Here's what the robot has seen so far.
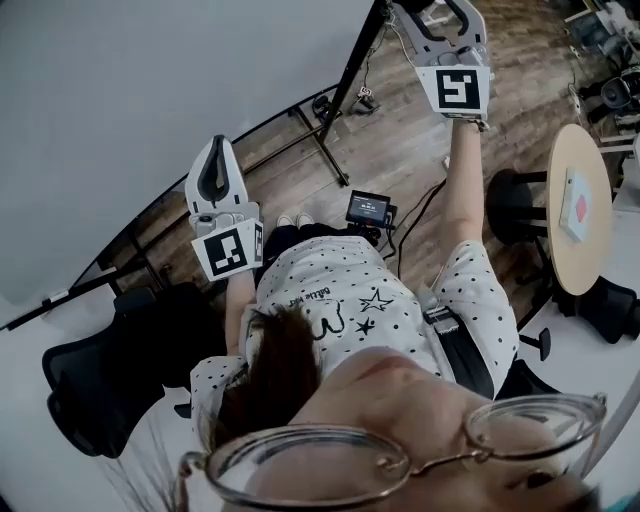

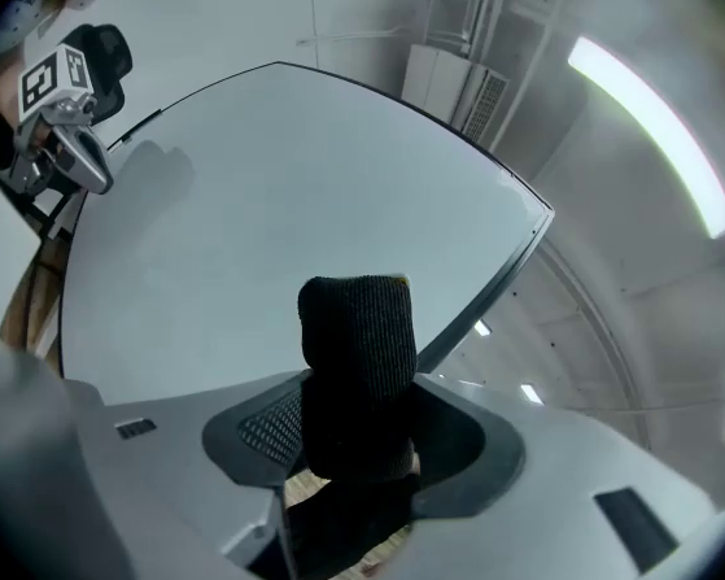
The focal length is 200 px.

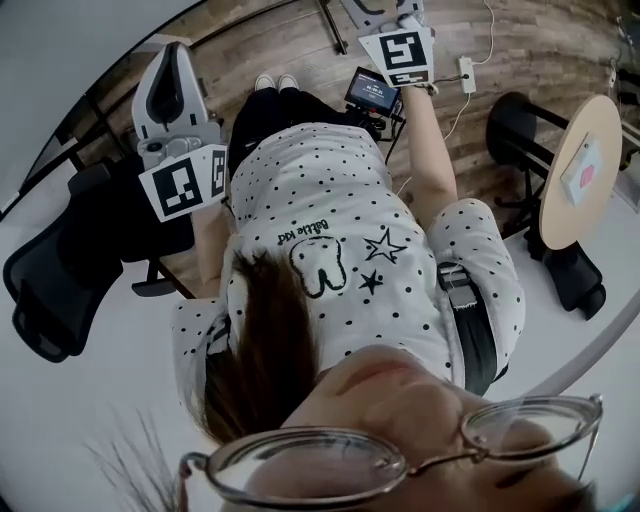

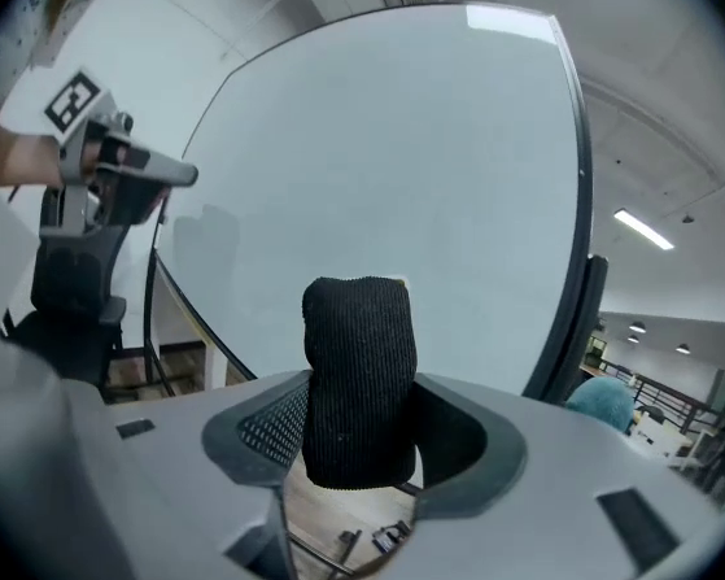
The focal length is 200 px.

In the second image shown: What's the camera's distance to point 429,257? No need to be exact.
206 millimeters.
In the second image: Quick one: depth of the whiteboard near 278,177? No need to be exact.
237 millimeters.
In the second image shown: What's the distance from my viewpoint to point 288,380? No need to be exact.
81 millimeters.
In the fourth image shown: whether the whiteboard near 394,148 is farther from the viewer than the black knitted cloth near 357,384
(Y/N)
Y.
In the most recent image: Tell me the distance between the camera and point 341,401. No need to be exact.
94 millimeters.
